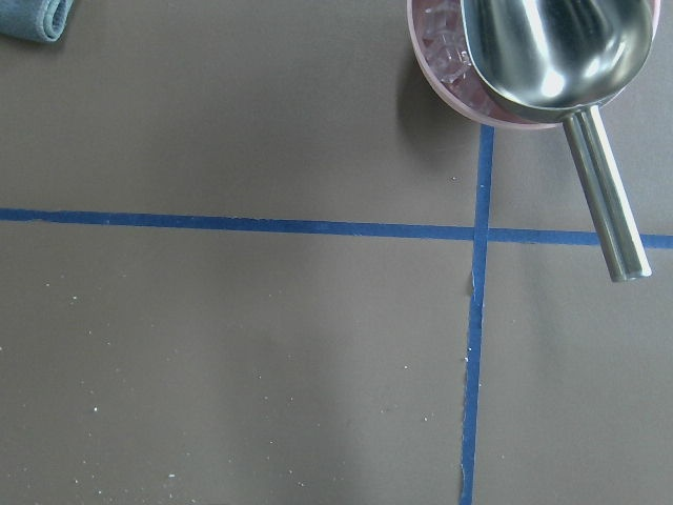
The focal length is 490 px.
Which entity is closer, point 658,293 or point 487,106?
point 487,106

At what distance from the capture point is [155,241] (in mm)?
381

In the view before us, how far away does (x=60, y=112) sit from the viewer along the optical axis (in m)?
0.381

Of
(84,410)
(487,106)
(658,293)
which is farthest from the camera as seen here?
(84,410)

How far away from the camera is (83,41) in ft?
1.240

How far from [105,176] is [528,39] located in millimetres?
315

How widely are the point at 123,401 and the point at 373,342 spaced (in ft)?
0.673

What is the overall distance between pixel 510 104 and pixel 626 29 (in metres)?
0.071

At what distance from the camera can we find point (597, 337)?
0.367 m

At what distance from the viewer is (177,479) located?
38.8cm

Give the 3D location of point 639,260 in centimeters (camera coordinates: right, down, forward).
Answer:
(15.4, 0.5, 24.8)

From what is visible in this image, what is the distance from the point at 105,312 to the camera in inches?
15.18

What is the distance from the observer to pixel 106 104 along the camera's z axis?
0.379 m

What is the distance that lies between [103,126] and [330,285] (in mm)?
217

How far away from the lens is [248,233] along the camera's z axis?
377 mm

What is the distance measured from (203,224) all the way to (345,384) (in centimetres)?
16.6

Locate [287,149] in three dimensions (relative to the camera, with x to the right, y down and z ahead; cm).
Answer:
(-3.9, -7.8, 37.3)

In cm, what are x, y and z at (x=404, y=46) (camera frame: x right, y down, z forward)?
(5.0, -15.4, 36.6)

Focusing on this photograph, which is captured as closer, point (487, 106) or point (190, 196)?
point (487, 106)

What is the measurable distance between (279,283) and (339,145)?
11.6cm

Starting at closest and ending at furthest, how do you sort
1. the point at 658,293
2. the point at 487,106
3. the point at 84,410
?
the point at 487,106 → the point at 658,293 → the point at 84,410

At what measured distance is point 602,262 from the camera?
365 millimetres

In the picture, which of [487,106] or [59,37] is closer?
[487,106]
